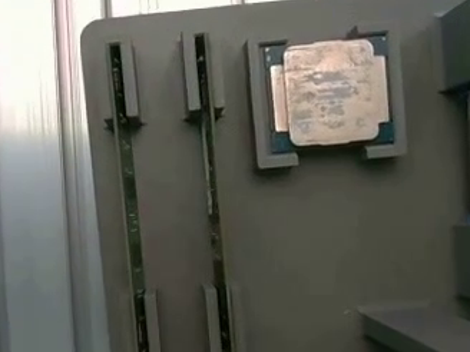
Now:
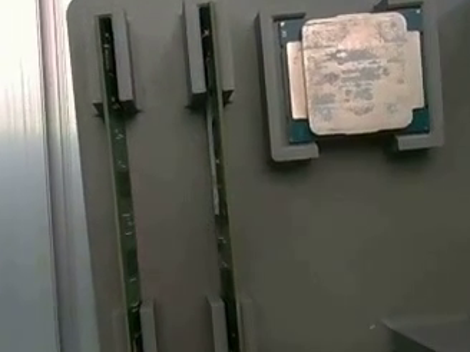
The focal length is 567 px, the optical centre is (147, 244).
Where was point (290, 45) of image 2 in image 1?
[273, 68]
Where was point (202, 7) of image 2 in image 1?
[198, 37]
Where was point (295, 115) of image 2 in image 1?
[278, 128]
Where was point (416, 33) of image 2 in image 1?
[381, 58]
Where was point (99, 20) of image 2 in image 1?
[109, 47]
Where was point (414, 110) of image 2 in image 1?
[380, 124]
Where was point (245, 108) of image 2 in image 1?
[235, 120]
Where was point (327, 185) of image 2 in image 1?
[306, 188]
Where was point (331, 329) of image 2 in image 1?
[310, 314]
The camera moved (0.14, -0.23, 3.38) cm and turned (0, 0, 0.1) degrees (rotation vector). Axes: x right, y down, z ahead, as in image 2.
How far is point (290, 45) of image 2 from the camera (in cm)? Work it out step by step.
In image 1: (273, 68)
Lens distortion: small
With the camera's turn undone = (273, 68) rotated by (0, 0, -0.1) degrees = (273, 68)
Parallax in y = 68 − 45 = 23 px
Pixels from centre = 68 − 244 = -176 px
Depth = (focal length × move down − pixels from centre × move ahead) / parallax = (567 × (-0.23) − (-176) × 3.38) / 23 = (-130.41 − (-594.88)) / 23 = 464.47 / 23 = 20.2 cm
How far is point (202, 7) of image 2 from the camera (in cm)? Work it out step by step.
In image 1: (198, 37)
Lens distortion: small
With the camera's turn undone = (198, 37) rotated by (0, 0, -0.1) degrees = (198, 37)
Parallax in y = 37 − 7 = 30 px
Pixels from centre = 37 − 244 = -207 px
Depth = (focal length × move down − pixels from centre × move ahead) / parallax = (567 × (-0.23) − (-207) × 3.38) / 30 = (-130.41 − (-699.66)) / 30 = 569.25 / 30 = 19.0 cm
